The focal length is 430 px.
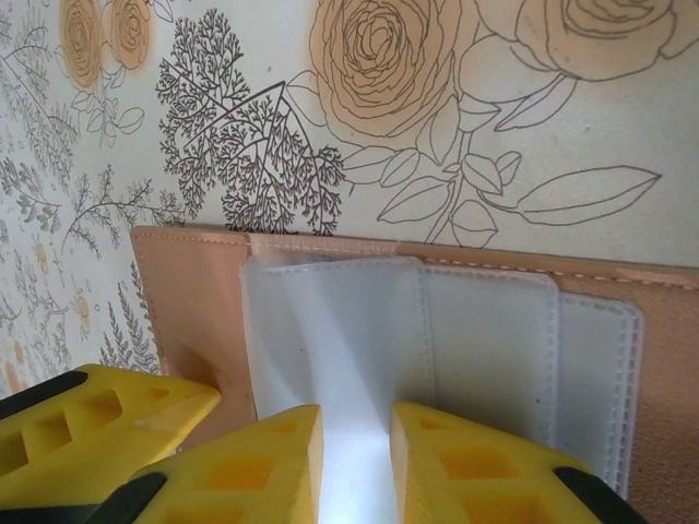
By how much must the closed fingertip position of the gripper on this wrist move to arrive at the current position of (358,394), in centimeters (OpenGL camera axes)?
(0.0, 0.3, -1.0)

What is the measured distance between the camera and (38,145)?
0.720 feet

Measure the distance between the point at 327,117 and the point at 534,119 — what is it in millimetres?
46

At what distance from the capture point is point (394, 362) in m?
0.096

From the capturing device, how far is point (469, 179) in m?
0.079

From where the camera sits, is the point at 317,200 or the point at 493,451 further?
the point at 317,200

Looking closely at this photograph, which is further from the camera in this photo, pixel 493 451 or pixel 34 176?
pixel 34 176

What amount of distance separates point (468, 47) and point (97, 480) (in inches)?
5.40

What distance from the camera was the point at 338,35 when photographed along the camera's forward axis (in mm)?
92

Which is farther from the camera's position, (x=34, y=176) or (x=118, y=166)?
(x=34, y=176)

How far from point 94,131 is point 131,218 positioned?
0.042 m

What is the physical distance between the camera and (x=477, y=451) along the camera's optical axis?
0.231 feet

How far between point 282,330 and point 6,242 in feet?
0.949

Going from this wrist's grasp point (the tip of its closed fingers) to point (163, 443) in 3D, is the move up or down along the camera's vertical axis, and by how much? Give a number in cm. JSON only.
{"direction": "down", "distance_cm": 1.8}

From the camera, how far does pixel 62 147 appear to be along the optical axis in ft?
0.656

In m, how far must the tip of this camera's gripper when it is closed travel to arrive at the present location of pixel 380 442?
0.014

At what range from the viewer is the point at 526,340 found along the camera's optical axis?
0.251ft

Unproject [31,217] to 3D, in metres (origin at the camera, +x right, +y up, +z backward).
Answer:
(-0.190, 0.026, -0.250)

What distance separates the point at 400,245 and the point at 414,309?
0.014m

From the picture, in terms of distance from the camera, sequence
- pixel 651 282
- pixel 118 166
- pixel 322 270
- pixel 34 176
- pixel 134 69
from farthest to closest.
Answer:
pixel 34 176 → pixel 118 166 → pixel 134 69 → pixel 322 270 → pixel 651 282

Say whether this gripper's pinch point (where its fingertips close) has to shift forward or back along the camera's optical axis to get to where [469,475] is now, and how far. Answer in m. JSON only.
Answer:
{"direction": "back", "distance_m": 0.021}

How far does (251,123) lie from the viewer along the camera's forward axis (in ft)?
0.374

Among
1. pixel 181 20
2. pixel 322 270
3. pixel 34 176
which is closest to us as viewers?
pixel 322 270

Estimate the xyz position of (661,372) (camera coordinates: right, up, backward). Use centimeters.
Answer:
(4.8, -1.7, -6.5)

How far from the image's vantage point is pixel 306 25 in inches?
3.80

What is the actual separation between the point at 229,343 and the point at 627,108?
0.117 m

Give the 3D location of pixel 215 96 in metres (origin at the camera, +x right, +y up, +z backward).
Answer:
(-0.039, 0.047, -0.121)
